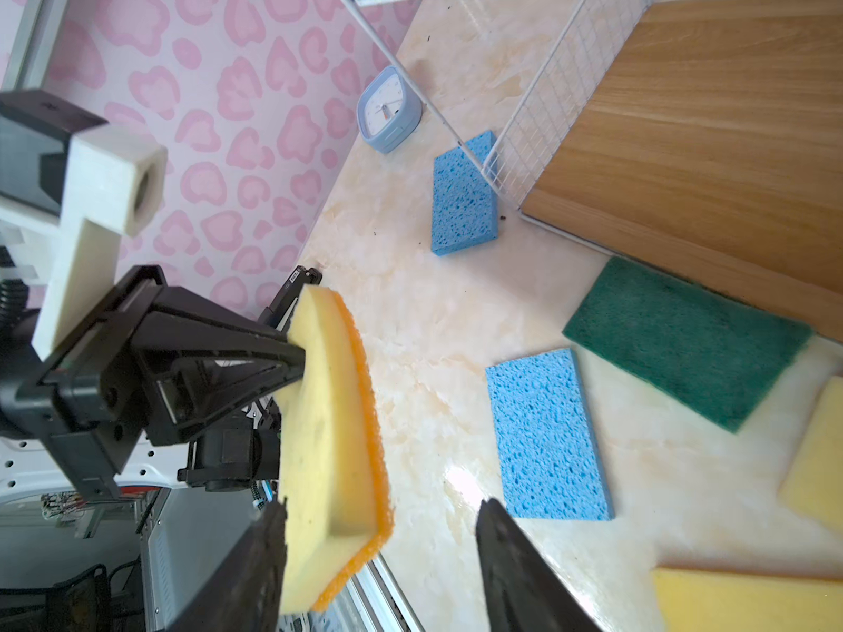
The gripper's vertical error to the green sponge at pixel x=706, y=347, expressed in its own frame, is 3.0 cm down.
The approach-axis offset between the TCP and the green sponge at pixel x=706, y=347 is 13.4 cm.
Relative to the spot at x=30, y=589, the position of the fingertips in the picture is higher.
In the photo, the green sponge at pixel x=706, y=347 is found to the right of the gripper.
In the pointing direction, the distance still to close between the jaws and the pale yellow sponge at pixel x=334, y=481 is 1.6 cm.
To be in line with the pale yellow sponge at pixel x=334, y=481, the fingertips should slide 1.4 cm left.
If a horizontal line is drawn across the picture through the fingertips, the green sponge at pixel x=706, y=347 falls above it.
